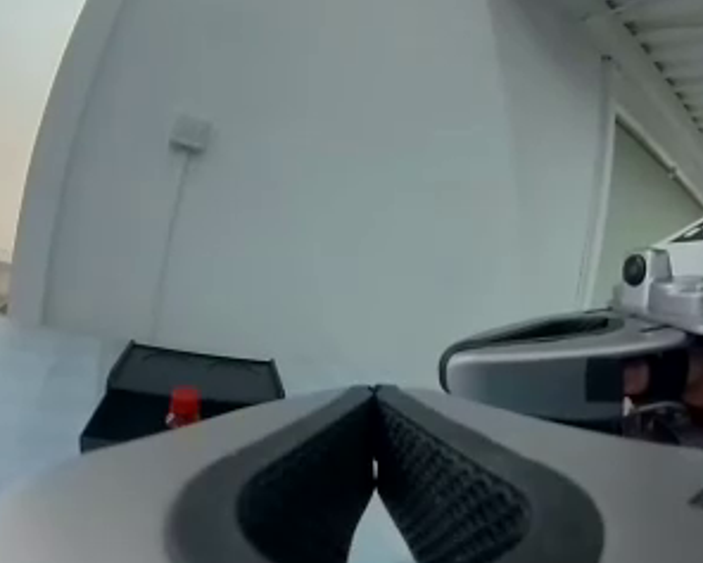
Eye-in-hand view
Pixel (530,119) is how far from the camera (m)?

About 1.38 m.

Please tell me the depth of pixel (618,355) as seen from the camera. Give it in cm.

About 12 cm.

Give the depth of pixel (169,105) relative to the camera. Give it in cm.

About 80 cm.

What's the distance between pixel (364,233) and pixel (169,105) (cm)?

About 68 cm.

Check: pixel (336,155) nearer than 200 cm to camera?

Yes.

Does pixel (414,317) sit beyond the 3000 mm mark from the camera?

No.

